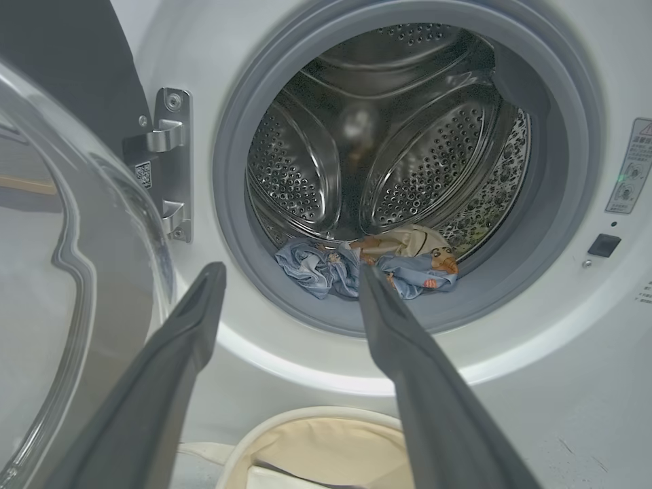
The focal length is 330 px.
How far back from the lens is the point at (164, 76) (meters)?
I'd estimate 0.249 m.
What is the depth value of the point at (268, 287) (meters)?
The point at (268, 287) sits about 0.371 m away.
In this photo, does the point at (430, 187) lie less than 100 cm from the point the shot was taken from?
yes
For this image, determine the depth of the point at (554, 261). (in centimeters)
34.4 cm or so.
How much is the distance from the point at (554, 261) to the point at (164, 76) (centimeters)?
Close to 39.3 cm.
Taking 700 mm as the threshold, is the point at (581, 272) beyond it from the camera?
no
